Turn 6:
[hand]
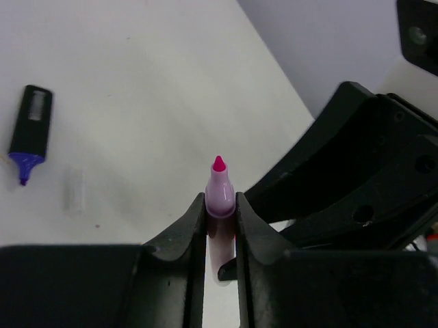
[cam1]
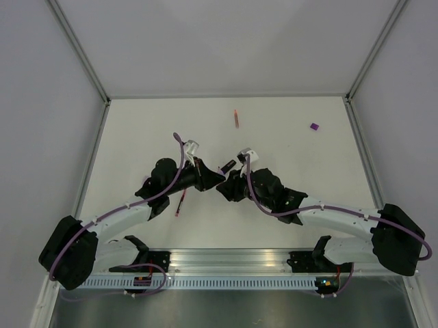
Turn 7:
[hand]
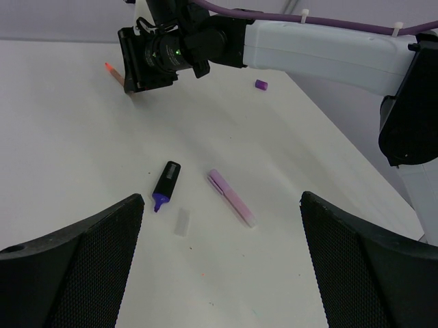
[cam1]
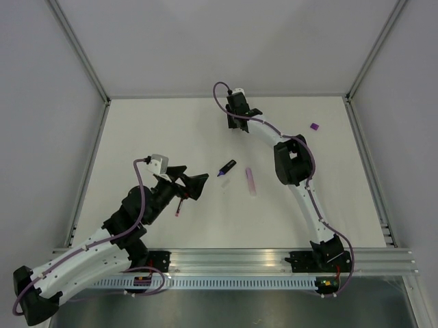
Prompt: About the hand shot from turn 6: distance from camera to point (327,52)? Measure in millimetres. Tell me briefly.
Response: The distance from the camera to point (327,52) is 643 millimetres.

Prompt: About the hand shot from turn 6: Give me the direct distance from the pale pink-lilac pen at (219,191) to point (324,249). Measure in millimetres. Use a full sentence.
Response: The pale pink-lilac pen at (219,191) and point (324,249) sit about 59 millimetres from each other.

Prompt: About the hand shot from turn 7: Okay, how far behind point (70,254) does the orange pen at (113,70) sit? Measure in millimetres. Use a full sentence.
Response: Relative to point (70,254), the orange pen at (113,70) is further back by 462 millimetres.

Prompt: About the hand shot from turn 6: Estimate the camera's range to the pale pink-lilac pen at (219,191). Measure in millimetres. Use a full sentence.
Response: Looking through the camera, the pale pink-lilac pen at (219,191) is about 115 millimetres away.

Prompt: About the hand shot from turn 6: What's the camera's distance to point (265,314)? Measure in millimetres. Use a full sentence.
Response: Relative to the camera, point (265,314) sits at a depth of 52 millimetres.

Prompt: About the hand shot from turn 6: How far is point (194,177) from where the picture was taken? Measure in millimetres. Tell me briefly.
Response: The camera's distance to point (194,177) comes out to 357 millimetres.

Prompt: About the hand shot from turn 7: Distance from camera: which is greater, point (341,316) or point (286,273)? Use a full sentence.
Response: Comparing point (341,316) with point (286,273), the object at greater depth is point (286,273).

